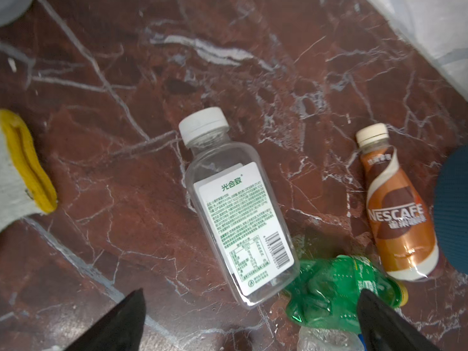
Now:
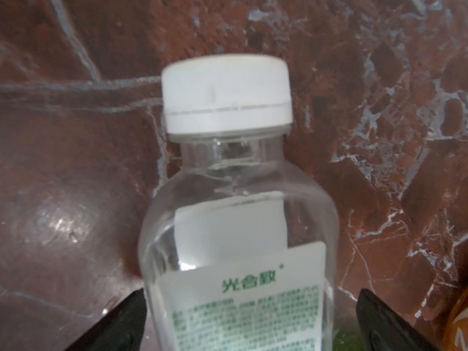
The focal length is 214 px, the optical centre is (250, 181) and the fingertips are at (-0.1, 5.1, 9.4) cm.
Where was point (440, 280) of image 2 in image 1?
[350, 189]
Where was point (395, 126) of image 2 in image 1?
[282, 118]
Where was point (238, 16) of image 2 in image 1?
[197, 98]
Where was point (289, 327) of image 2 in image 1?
[256, 204]
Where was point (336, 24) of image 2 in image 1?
[237, 87]
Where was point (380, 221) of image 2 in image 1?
[297, 165]
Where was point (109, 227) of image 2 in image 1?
[165, 204]
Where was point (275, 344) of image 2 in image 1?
[253, 214]
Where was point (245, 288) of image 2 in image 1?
[231, 187]
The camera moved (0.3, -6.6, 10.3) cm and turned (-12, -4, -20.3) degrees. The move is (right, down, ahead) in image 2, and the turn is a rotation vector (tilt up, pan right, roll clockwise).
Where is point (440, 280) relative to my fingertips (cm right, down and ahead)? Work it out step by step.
Same point in image 1: (350, 189)
Lens distortion: small
Without the rotation = (350, 189) rotated by (12, 4, 20.3) degrees = (367, 183)
Disparity in y = 183 − 280 = -97 px
Pixels from centre = 183 − 181 = 2 px
Depth = (focal length × move down − pixels from centre × move ahead) ÷ disparity = (214 × (-6.6) − 2 × 10.3) ÷ (-97) = (-1412.4 − 20.6) ÷ (-97) = -1433 ÷ (-97) = 14.8 cm
Right of the camera ≈ 13.2 cm
Down from the camera ≈ 6.4 cm
From the fingertips = (right, down, depth) − fingertips = (13.2, 6.4, 14.8) − (-0.1, 5.1, 9.4) = (13.3, 1.3, 5.4) cm
Would the fingertips close on that exact spot? no
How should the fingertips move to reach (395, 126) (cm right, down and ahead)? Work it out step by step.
Same point in image 1: (282, 118)
Lens distortion: small, but non-square pixels can throw off triangulation
Depth by eye ≈ 11.5 cm
Right of the camera ≈ 7.8 cm
Down from the camera ≈ -2.8 cm
From the fingertips = (right, down, depth) − fingertips = (7.8, -2.8, 11.5) − (-0.1, 5.1, 9.4) = (7.9, -7.9, 2.1) cm
Would the fingertips close on that exact spot? no
